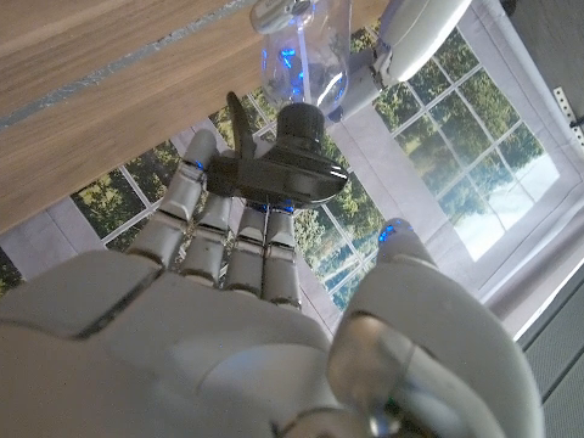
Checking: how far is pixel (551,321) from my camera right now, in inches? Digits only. 57.3
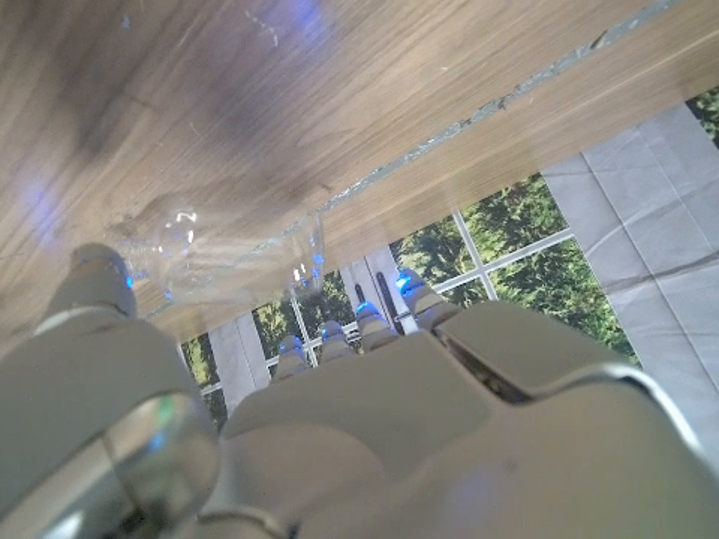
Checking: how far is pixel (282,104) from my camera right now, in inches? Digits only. 6.7
